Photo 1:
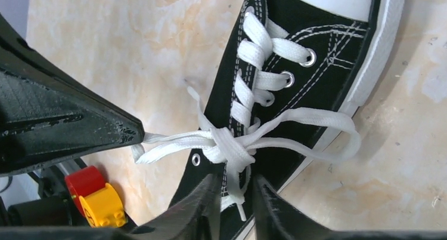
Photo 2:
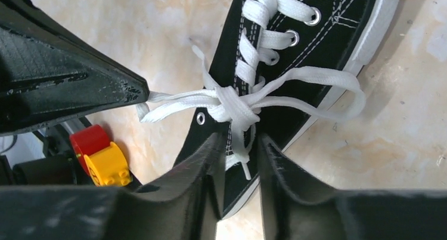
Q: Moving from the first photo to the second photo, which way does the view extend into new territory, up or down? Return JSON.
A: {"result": "down"}
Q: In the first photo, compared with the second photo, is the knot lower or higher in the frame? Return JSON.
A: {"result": "lower"}
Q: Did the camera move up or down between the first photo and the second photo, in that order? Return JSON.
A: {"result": "down"}
